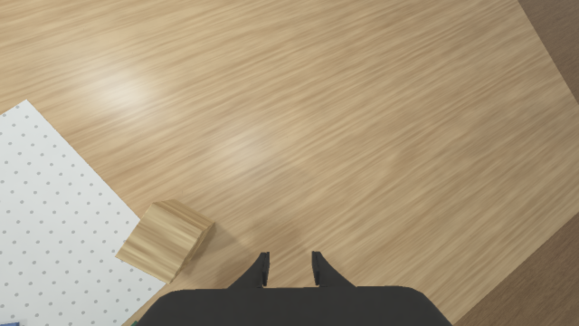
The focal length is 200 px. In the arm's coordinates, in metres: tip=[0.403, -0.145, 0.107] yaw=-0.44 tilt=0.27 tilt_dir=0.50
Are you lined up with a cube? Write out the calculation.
Cube: at (165, 239)
Where the gripper would land: (277, 229)
Error right in the picture ≈ -0.116 m
Error up in the picture ≈ 0.009 m, ignoring height (the point only appears below the landing spot because of the viewpoint)
Picture right, in the arm's axes = (cos(yaw), sin(yaw)) = (cos(-0.44), sin(-0.44)) = (0.905, -0.426)
Picture up, in the arm's axes = (-sin(yaw), cos(yaw)) = (0.426, 0.905)
Move = error right × picture right + error up × picture up = -0.116 × (0.905, -0.426) + 0.009 × (0.426, 0.905) = (-0.101, 0.058) m
Goal = tip + move = (0.403, -0.145) + (-0.101, 0.058) = (0.302, -0.087) m
Distance to move = √((-0.101)² + 0.058²) = 0.116 m
Lined up (within 0.02 m)? 0.116 ≥ 0.02, so no
